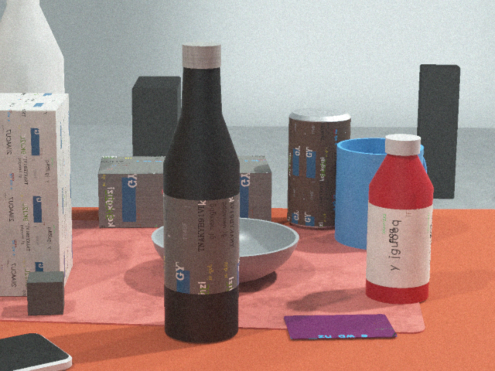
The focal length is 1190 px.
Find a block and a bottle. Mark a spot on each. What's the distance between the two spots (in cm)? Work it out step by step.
Block: pixel (46, 293), depth ≈ 98.7 cm
Bottle: pixel (201, 209), depth ≈ 90.8 cm
Gap in the image plane ≈ 15.0 cm
Depth gap = 98.7 - 90.8 = 7.9 cm
Distance = √(gap in the image plane² + depth gap²) = √(15.0² + 7.9²) = 17.0 cm
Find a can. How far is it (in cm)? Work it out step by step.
Position in the image: (314, 165)
Edge pixels: (317, 230), (320, 107)
Span in pixels = √((320 - 317)² + (230 - 107)²) = 123 px
Actual span ≈ 13.1 cm
Depth = focal length × actual span / span in pixels = 1190 × 13.1 / 123 = 126.7 cm
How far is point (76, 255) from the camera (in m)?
1.163
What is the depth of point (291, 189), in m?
1.267
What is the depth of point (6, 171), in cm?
101.1
